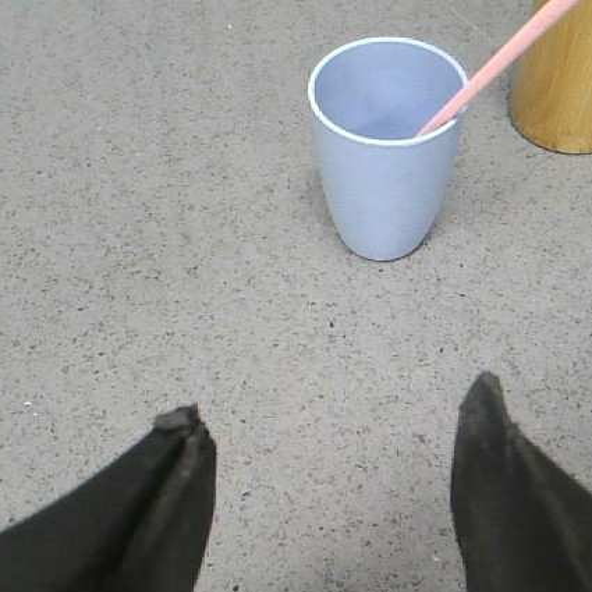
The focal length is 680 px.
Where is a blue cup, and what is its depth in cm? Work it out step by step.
Position in the image: (378, 89)
Edge pixels: (387, 38), (387, 259)
Span in pixels = 259 - 38 = 221 px
Actual span: about 11.9 cm
Distance from the camera = focal length * actual span / span in pixels = 680 * 11.9 / 221 = 36.6 cm
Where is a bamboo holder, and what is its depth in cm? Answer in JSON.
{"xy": [582, 80], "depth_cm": 40.6}
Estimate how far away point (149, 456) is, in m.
0.095
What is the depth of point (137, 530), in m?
0.083
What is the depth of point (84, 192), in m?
0.441
